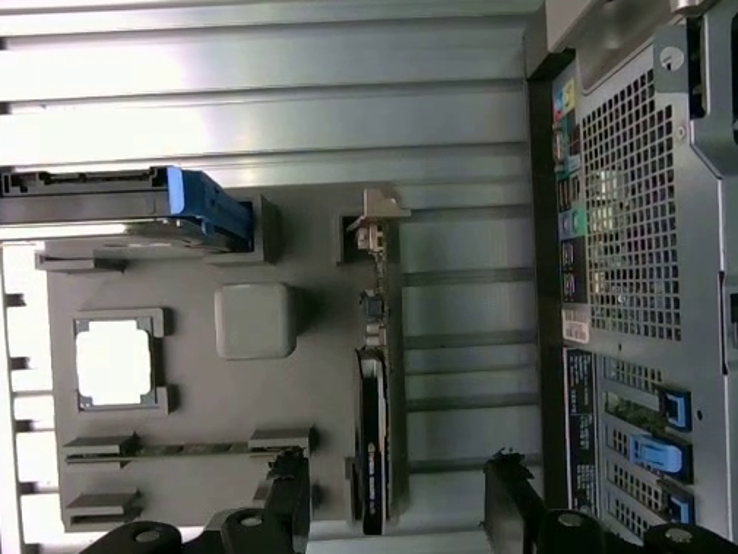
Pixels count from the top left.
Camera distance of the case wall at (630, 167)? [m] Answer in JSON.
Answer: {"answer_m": 0.259}
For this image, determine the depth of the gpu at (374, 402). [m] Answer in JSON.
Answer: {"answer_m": 0.280}
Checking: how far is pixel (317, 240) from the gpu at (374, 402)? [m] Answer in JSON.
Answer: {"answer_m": 0.119}
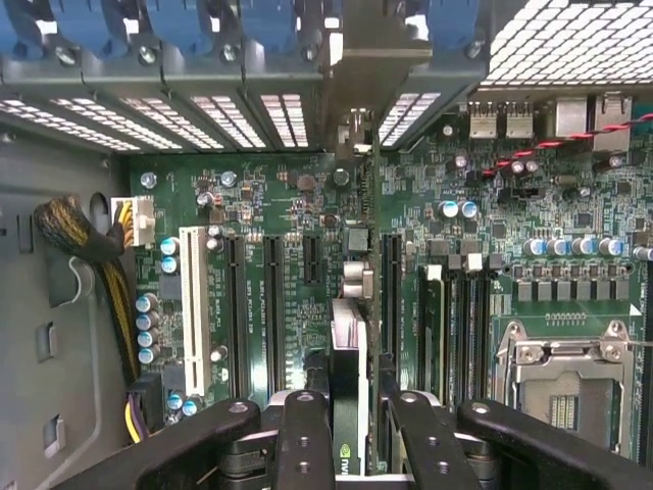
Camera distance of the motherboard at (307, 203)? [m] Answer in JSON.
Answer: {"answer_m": 0.210}
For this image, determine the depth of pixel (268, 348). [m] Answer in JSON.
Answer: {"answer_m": 0.214}
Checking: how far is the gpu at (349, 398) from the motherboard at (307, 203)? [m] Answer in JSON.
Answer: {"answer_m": 0.113}
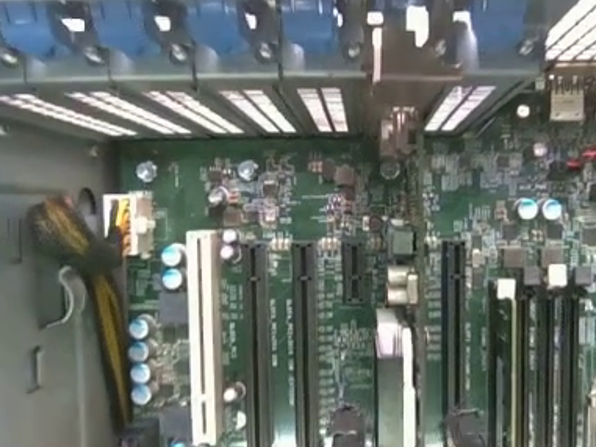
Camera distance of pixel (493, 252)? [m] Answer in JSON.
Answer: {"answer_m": 0.247}
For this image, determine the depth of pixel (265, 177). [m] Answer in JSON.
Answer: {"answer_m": 0.258}
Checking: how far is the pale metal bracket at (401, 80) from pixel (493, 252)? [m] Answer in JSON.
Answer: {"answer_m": 0.124}
